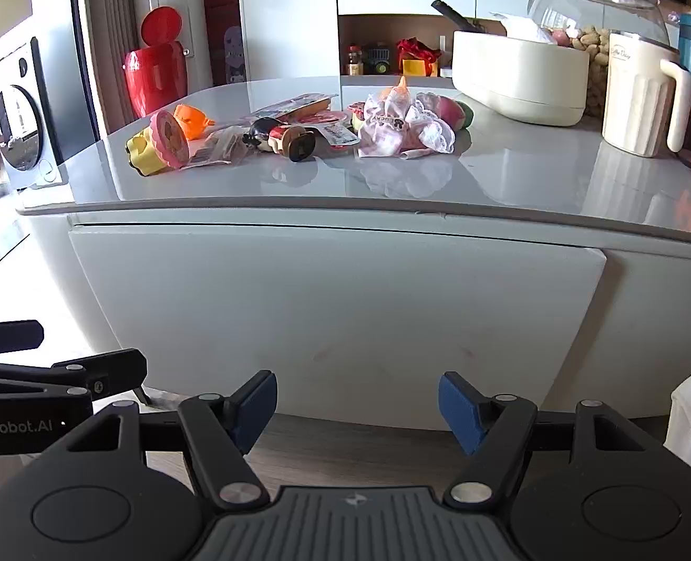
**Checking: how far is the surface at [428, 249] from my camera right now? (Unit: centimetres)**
25 cm, roughly.

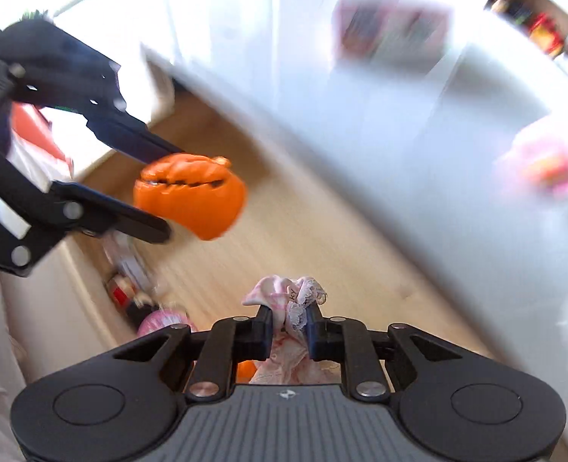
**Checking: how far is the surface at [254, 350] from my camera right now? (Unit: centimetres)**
9 cm, roughly.

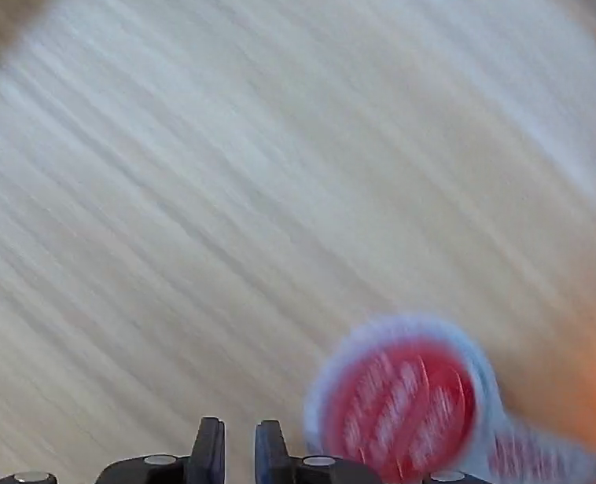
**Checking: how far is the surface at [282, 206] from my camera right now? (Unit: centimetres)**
18 cm, roughly.

